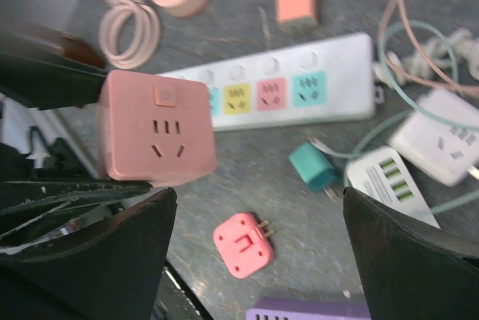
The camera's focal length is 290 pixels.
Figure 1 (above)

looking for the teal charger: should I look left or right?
right
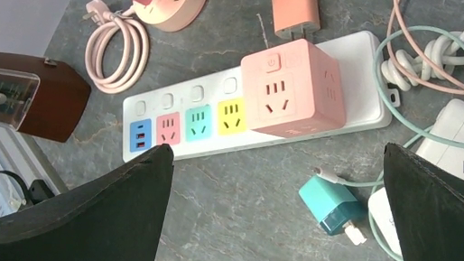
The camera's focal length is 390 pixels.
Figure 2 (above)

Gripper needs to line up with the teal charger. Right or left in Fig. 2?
right
